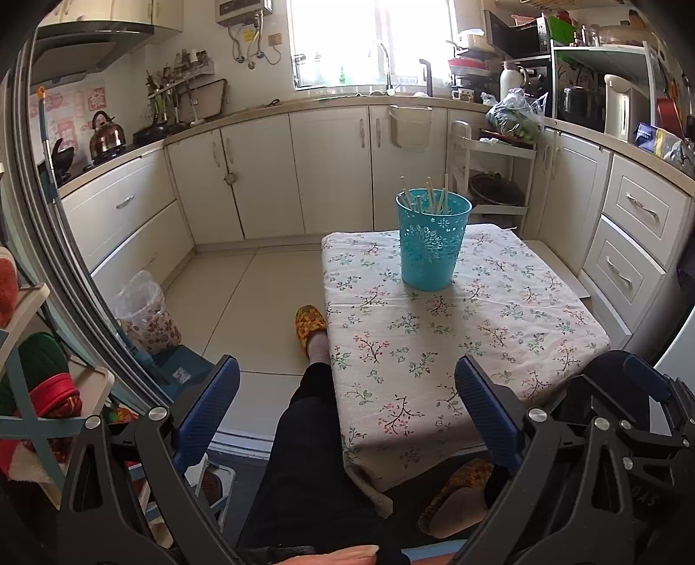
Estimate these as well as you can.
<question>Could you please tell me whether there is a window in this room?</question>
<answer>Yes, there is.</answer>
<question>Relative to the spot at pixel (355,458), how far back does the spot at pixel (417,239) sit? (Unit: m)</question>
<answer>0.154</answer>
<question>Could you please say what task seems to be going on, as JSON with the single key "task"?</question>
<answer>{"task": "handling thin sticks and a blue container on a table"}</answer>
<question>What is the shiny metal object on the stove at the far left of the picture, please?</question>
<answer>A kettle</answer>
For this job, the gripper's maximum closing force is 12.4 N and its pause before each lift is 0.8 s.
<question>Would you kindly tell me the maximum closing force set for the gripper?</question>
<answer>The maximum closing force is 12.4 N.</answer>
